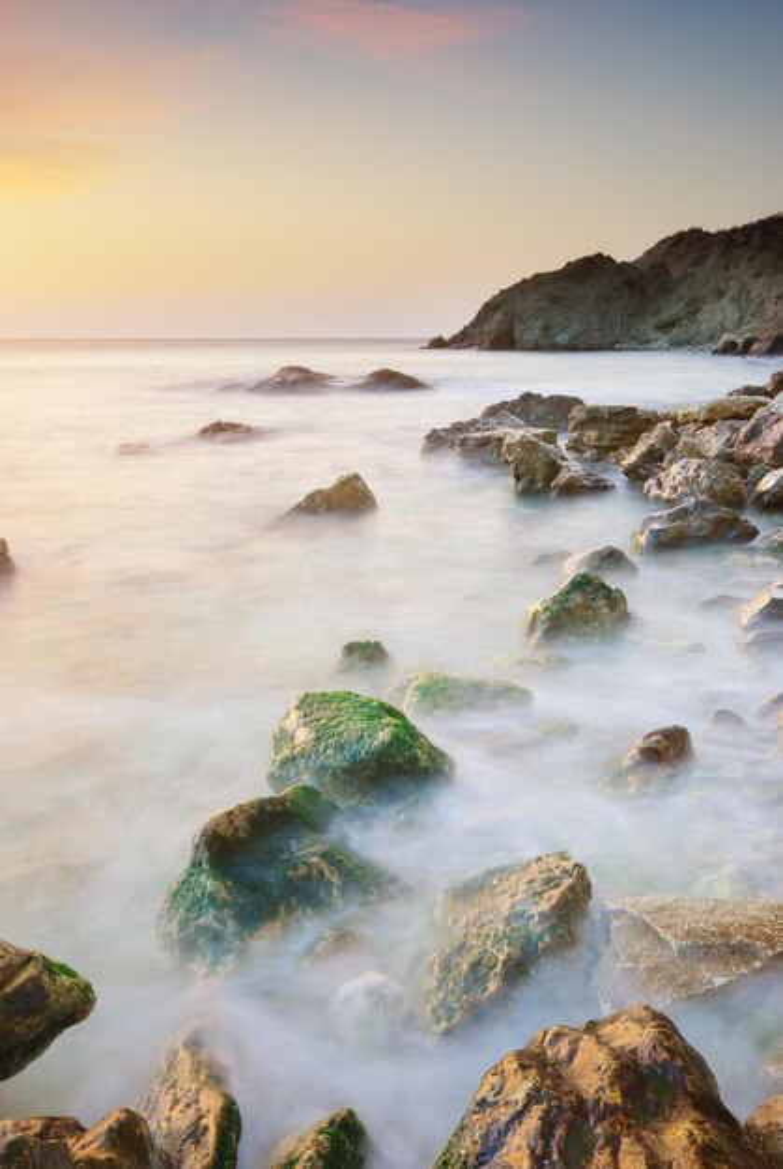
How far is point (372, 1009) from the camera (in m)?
2.746
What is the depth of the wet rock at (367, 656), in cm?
557.0
